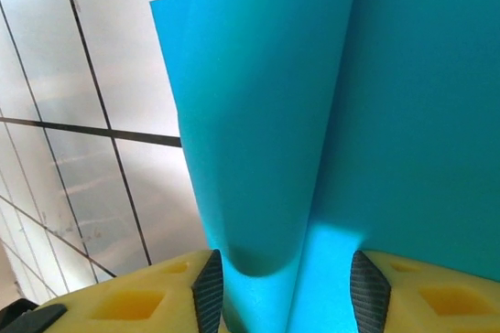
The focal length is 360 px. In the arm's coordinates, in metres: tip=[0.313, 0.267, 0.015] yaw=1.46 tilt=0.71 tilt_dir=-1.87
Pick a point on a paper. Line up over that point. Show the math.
Paper: pixel (266, 92)
Spot straight below the gripper: (291, 266)
Gap right in the picture ~ 0.006 m (measured in the arm's xy plane; from this camera angle, the point appears left of the landing spot)
Gap up in the picture ~ 0.049 m
Picture right, in the arm's axes = (cos(yaw), sin(yaw)) = (cos(1.46), sin(1.46)) = (0.111, 0.994)
Picture up, in the arm's axes = (-sin(yaw), cos(yaw)) = (-0.994, 0.111)
Move = gap right * picture right + gap up * picture up = 0.006 * (0.111, 0.994) + 0.049 * (-0.994, 0.111) = (-0.048, 0.011) m
New position = tip + move = (0.313, 0.267) + (-0.048, 0.011) = (0.265, 0.278) m
Distance to move = sqrt((-0.048)**2 + 0.011**2) = 0.049 m
Lined up before the move (within 0.02 m)? 0.049 >= 0.02, so no
